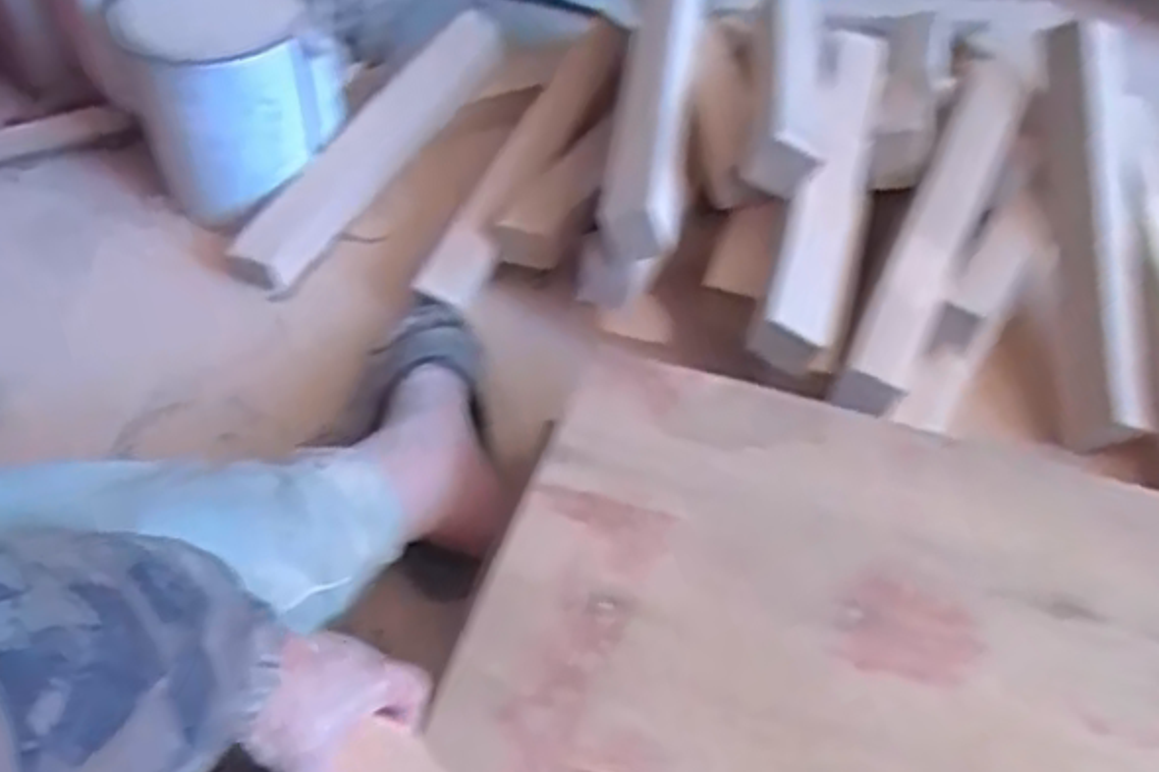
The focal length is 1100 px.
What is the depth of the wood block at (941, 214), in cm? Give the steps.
Endpoints: (1008, 59), (860, 412)
Real span ~ 28.9 cm
Span in pixels = sqrt((1008 - 860)**2 + (412 - 59)**2) = 383 px
Distance = focal length * real span / span in pixels = 1100 * 28.9 / 383 = 83.0 cm
